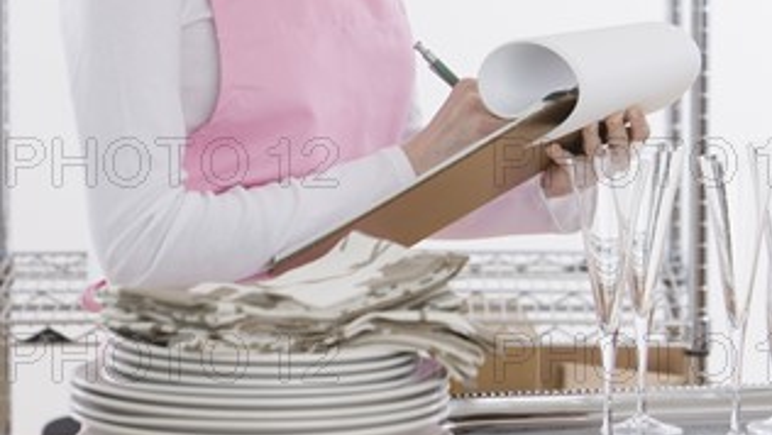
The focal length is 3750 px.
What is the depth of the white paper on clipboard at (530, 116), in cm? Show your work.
Endpoints: (270, 270), (692, 38)
Physical span ≈ 35.4 cm
Span in pixels = √((692 − 270)² + (270 − 38)²) = 482 px
Distance from the camera = focal length × physical span ÷ span in pixels = 3750 × 35.4 ÷ 482 = 275.4 cm
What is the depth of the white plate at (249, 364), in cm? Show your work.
Endpoints: (105, 358), (434, 374)
Physical span ≈ 21.1 cm
Span in pixels = √((434 − 105)² + (374 − 358)²) = 329 px
Distance from the camera = focal length × physical span ÷ span in pixels = 3750 × 21.1 ÷ 329 = 240.5 cm
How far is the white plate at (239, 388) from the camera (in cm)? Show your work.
Endpoints: (72, 390), (446, 383)
Physical span ≈ 23.8 cm
Span in pixels = √((446 − 72)² + (390 − 383)²) = 374 px
Distance from the camera = focal length × physical span ÷ span in pixels = 3750 × 23.8 ÷ 374 = 238.6 cm
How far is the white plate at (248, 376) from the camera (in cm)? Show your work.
Endpoints: (102, 368), (433, 378)
Physical span ≈ 21.1 cm
Span in pixels = √((433 − 102)² + (378 − 368)²) = 331 px
Distance from the camera = focal length × physical span ÷ span in pixels = 3750 × 21.1 ÷ 331 = 239.0 cm
